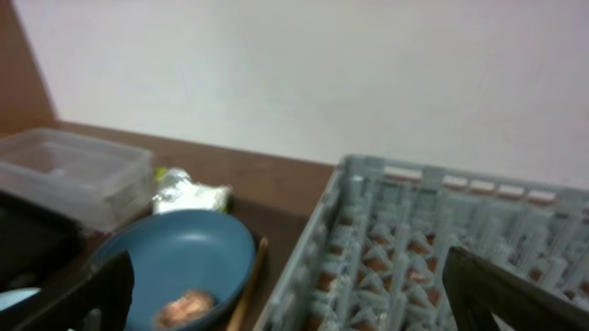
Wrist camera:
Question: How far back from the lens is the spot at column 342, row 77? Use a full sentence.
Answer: The spot at column 342, row 77 lies at roughly 604 mm from the camera.

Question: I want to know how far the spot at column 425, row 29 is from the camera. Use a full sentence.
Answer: The spot at column 425, row 29 lies at roughly 522 mm from the camera.

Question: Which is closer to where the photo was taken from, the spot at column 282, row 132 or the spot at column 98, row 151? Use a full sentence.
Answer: Between the spot at column 282, row 132 and the spot at column 98, row 151, the one closer to the camera is the spot at column 98, row 151.

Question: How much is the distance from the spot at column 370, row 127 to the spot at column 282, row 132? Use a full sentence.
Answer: The distance of the spot at column 370, row 127 from the spot at column 282, row 132 is about 203 mm.

